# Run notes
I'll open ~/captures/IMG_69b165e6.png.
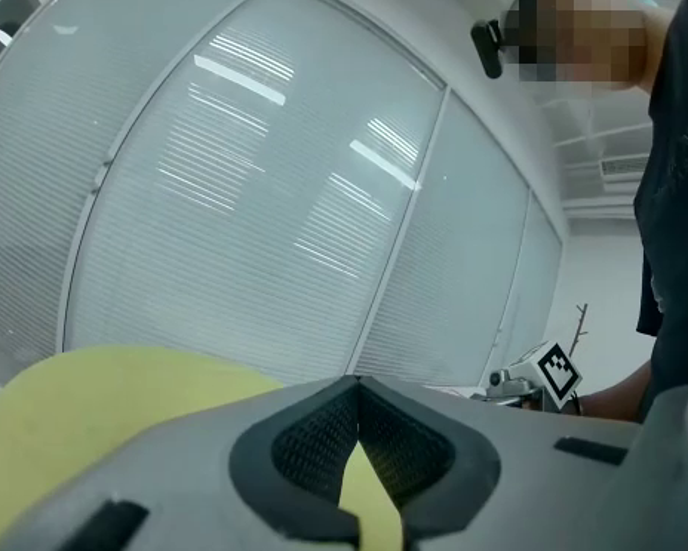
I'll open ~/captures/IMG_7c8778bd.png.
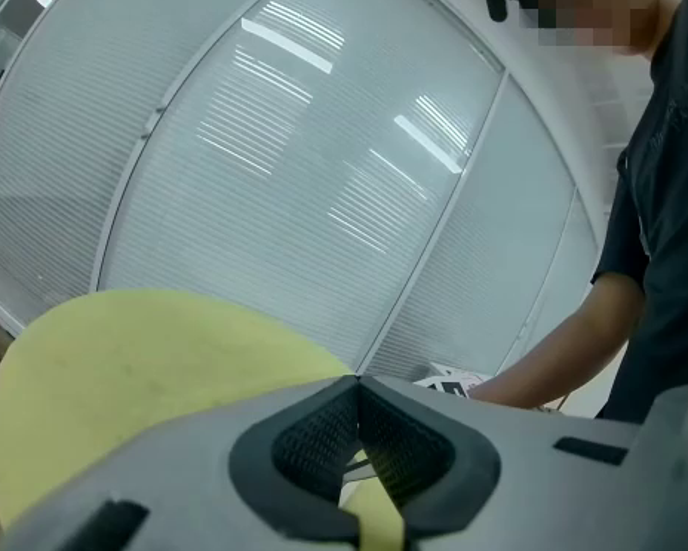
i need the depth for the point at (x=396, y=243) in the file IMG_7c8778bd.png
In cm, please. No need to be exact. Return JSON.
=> {"result_cm": 84}
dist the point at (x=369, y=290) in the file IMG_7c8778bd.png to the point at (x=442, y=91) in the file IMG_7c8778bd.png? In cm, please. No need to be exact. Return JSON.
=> {"result_cm": 91}
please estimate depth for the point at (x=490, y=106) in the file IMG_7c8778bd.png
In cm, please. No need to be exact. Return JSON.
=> {"result_cm": 80}
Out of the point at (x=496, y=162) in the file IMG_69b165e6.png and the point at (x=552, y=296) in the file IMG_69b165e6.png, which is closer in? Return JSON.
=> {"result": "point at (x=496, y=162) in the file IMG_69b165e6.png"}
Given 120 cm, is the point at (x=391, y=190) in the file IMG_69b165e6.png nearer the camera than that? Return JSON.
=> {"result": true}
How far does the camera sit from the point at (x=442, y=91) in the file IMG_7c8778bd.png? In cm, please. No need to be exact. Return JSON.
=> {"result_cm": 73}
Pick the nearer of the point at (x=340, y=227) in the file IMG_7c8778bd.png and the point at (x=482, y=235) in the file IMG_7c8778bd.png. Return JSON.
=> {"result": "point at (x=340, y=227) in the file IMG_7c8778bd.png"}
